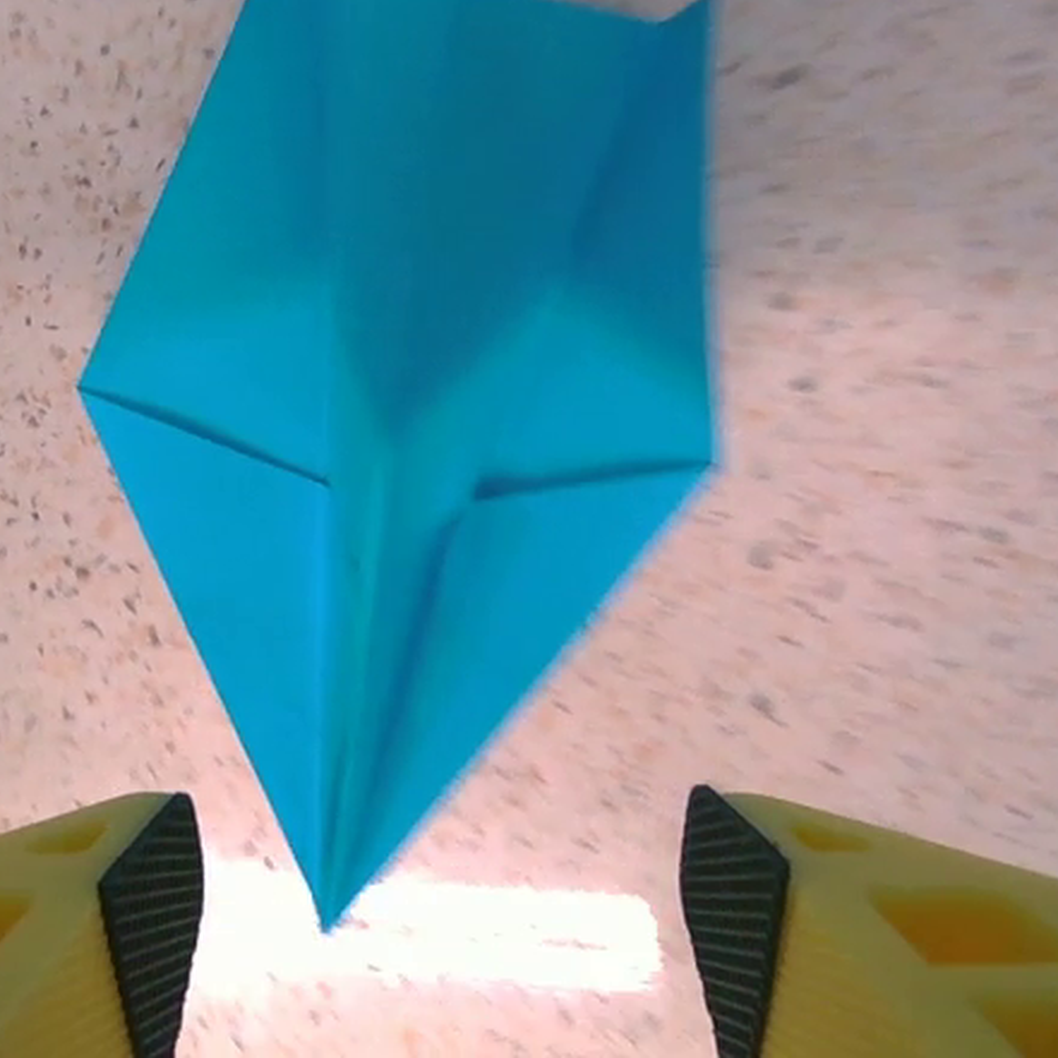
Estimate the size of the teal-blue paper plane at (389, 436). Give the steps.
Actual size ≈ 16.6 cm
Endpoints: (249, 759), (578, 5)
Apparent size = √((578 − 249)² + (759 − 5)²) = 823 px
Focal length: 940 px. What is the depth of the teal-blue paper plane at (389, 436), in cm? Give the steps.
Depth = focal length × actual size / apparent size = 940 × 16.6 / 823 = 19.0 cm
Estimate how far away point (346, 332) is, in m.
0.183
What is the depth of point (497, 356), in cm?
18.4
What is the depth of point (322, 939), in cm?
21.1
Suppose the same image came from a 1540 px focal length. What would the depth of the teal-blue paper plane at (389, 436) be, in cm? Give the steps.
Depth = focal length × actual size / apparent size = 1540 × 16.6 / 823 = 31.1 cm
